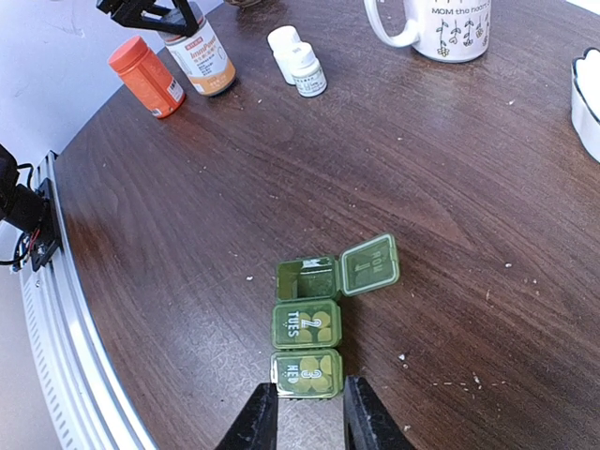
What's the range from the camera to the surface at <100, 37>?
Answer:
18.3 inches
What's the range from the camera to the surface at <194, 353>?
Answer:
8.5 inches
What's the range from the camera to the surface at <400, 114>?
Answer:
10.1 inches
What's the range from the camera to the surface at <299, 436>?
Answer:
6.7 inches
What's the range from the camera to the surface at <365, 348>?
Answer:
7.2 inches
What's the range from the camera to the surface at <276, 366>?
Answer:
6.8 inches
